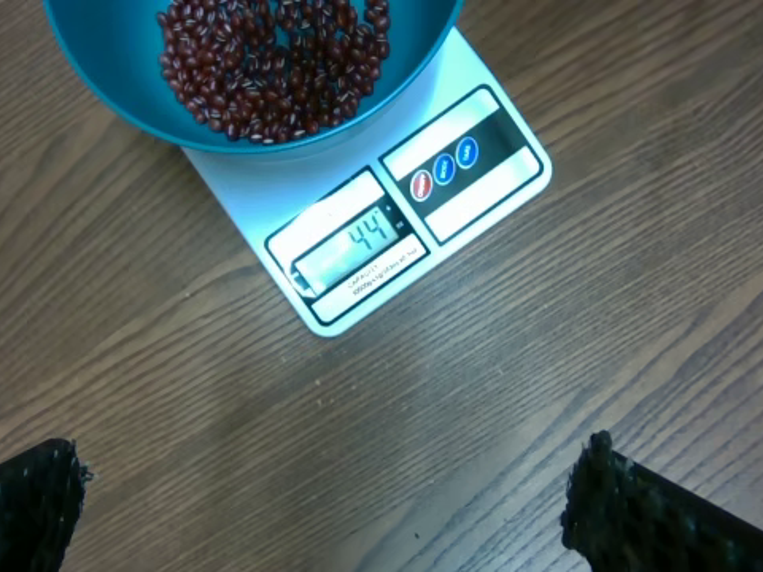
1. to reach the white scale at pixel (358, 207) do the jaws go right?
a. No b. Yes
b.
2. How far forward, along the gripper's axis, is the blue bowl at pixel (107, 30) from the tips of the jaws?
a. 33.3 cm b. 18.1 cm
b.
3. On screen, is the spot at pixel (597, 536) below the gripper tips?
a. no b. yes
b.
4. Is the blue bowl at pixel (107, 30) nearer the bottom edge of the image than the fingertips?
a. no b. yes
a.
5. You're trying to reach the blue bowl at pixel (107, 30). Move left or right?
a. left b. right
a.
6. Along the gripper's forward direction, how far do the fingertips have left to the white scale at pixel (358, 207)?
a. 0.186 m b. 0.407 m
a.
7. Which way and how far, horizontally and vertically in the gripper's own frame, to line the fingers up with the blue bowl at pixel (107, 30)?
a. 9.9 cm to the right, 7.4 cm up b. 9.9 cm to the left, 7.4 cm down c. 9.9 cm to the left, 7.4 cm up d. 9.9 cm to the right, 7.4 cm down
c.
